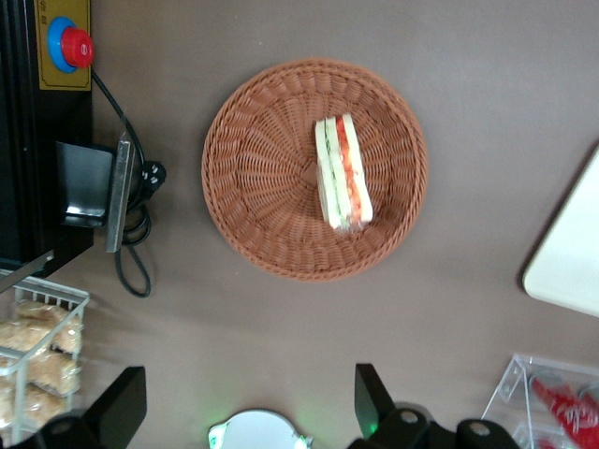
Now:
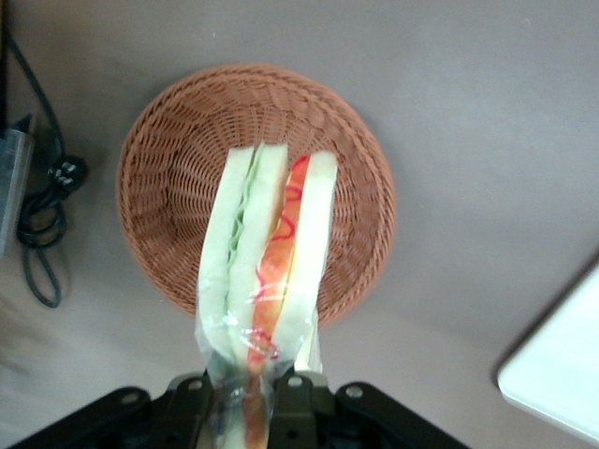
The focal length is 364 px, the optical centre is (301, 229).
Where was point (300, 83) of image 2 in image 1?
[342, 68]
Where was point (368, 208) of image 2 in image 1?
[403, 157]
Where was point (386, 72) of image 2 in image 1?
[399, 50]
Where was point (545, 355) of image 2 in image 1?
[556, 255]
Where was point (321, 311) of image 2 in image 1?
[378, 247]
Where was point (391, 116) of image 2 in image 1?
[408, 84]
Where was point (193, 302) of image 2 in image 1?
[273, 262]
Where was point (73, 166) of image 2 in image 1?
[156, 169]
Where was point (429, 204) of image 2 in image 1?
[447, 148]
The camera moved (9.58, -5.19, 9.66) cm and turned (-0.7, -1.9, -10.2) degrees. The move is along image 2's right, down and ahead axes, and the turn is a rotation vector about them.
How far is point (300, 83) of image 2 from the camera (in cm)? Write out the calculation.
In image 1: (342, 68)
Lens distortion: small
Corrected for the turn = (342, 68) rotated by (0.7, 1.9, 10.2) degrees = (383, 73)
Disparity in x = 383 - 300 = 83 px
Pixels from centre = 383 - 301 = 82 px
Depth = (focal length * move right - pixels from centre * move ahead) / disparity = (364 * 9.58 - 82 * 9.66) / 83 = (3487.12 - 792.12) / 83 = 2695 / 83 = 32.5 cm
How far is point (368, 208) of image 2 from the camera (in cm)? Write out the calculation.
In image 1: (403, 157)
Lens distortion: small
Corrected for the turn = (403, 157) rotated by (0.7, 1.9, 10.2) degrees = (428, 172)
Disparity in x = 428 - 368 = 60 px
Pixels from centre = 428 - 301 = 127 px
Depth = (focal length * move right - pixels from centre * move ahead) / disparity = (364 * 9.58 - 127 * 9.66) / 60 = (3487.12 - 1226.82) / 60 = 2260.3 / 60 = 37.7 cm
